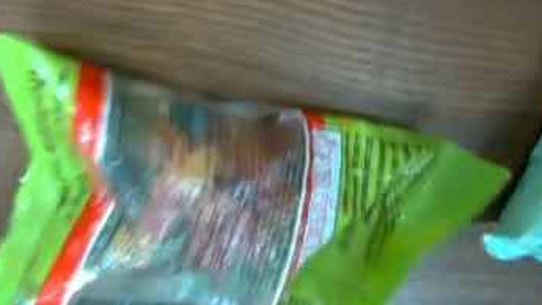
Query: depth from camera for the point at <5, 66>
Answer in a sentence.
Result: The camera is 148 millimeters from the point at <5, 66>.
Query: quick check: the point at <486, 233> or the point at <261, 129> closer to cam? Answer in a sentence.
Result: That would be the point at <261, 129>.
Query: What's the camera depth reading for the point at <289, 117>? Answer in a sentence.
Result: I'd say 183 millimeters.
